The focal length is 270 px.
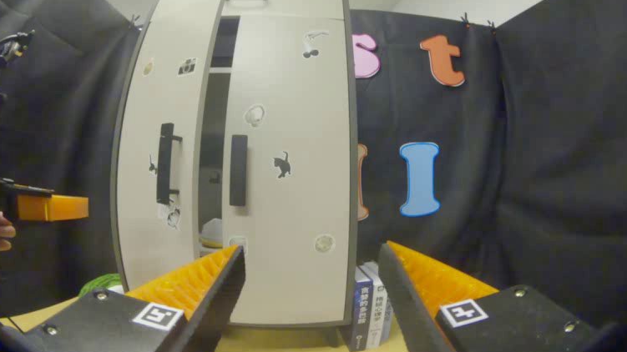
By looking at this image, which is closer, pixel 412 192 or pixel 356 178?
pixel 356 178

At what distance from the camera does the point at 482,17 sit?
1.10 metres

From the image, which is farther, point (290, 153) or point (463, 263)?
point (463, 263)

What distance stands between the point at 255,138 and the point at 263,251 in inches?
10.35

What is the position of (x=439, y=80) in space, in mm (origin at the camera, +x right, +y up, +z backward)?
(549, 447, -989)

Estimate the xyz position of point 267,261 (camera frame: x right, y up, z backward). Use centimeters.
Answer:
(-9.3, -20.4, -52.5)

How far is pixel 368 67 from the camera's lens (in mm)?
990

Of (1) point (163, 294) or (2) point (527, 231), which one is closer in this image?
(1) point (163, 294)

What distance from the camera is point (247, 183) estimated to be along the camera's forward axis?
0.53m

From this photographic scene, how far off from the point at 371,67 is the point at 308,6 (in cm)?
49.8

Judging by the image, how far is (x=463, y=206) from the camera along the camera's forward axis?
982 mm

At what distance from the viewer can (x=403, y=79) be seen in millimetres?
990

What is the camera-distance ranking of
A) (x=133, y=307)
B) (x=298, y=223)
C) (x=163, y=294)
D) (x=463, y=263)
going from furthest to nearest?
1. (x=463, y=263)
2. (x=298, y=223)
3. (x=163, y=294)
4. (x=133, y=307)

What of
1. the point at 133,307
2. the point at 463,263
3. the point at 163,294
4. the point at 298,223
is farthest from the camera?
the point at 463,263

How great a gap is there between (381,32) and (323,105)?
2.514ft

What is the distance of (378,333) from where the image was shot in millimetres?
540

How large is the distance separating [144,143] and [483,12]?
183.9 cm

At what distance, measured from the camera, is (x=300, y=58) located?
0.54 metres

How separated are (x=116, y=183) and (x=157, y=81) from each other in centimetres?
28.2

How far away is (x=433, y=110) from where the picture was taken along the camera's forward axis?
0.99 m

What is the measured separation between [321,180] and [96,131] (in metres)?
0.80

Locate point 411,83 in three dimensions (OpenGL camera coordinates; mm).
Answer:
(409, 420, -989)

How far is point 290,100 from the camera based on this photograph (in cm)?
53.4
